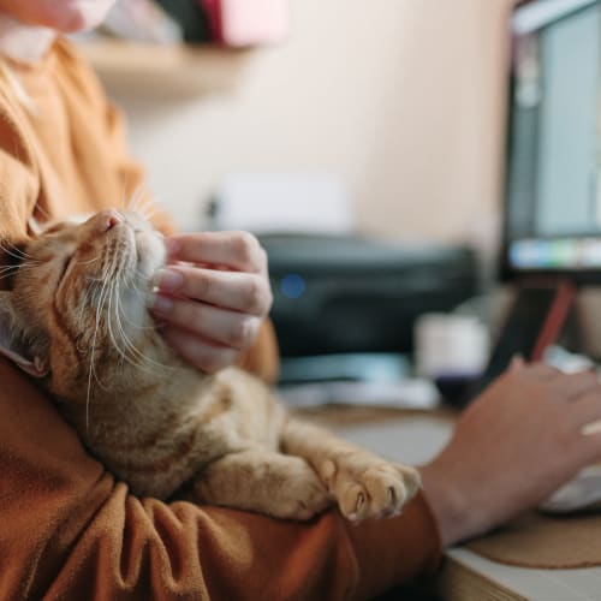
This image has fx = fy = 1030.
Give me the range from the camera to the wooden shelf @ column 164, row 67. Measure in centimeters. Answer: 169.0 centimeters
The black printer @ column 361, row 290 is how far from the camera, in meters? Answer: 1.584 meters
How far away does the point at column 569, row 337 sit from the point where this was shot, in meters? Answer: 1.445 meters
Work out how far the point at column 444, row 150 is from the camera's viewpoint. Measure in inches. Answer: 83.0 inches
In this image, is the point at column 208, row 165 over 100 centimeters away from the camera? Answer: Yep
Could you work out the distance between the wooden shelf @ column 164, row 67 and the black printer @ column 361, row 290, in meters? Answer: 0.494 meters
